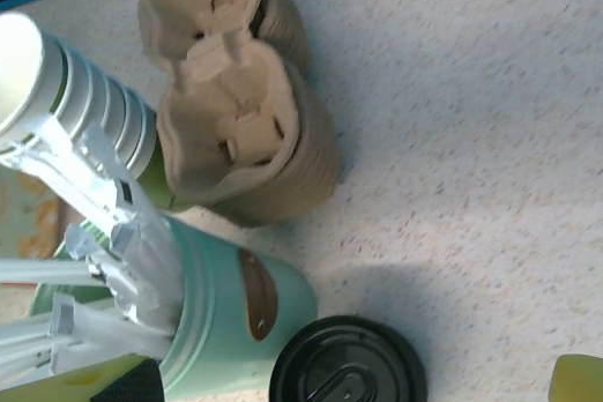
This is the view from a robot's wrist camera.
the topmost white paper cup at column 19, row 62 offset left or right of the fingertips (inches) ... left by 8.5
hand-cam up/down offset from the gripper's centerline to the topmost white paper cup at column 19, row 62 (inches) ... up by 1.1
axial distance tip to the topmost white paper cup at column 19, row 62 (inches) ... 9.3
